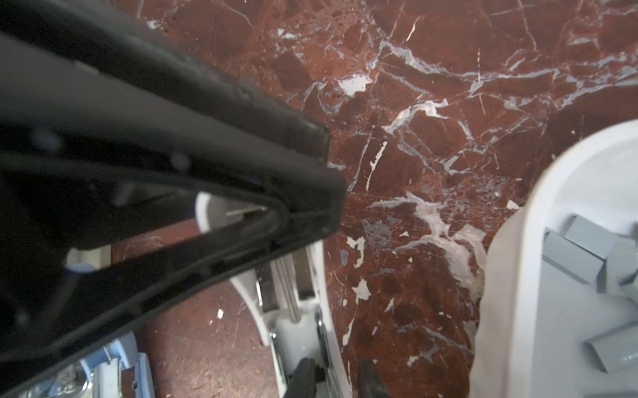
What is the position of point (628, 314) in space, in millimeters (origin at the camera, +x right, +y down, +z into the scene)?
(145, 51, 121)

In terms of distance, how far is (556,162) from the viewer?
9.0 centimetres

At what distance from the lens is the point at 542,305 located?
5.08 inches

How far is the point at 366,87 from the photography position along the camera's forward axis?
186 mm

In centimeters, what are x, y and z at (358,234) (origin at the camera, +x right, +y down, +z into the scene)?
(2.3, 2.0, 16.0)

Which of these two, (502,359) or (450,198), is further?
(450,198)

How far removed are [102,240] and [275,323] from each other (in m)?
0.053

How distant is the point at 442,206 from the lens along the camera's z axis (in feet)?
0.512

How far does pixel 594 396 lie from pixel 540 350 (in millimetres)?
25

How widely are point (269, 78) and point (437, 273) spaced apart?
0.532 ft

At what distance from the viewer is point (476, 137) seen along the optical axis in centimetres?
16.4

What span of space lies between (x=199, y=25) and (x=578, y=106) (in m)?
0.264

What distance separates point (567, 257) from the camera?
0.426 feet

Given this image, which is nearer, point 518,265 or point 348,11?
point 518,265

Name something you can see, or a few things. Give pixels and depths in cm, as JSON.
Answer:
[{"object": "staples", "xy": [589, 238], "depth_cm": 13.0}, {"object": "stapler", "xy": [289, 331], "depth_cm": 9.0}]

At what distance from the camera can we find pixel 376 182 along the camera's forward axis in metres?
0.167

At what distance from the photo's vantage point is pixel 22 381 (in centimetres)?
5.3

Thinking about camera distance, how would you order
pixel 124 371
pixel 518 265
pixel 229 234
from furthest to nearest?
pixel 124 371 → pixel 518 265 → pixel 229 234
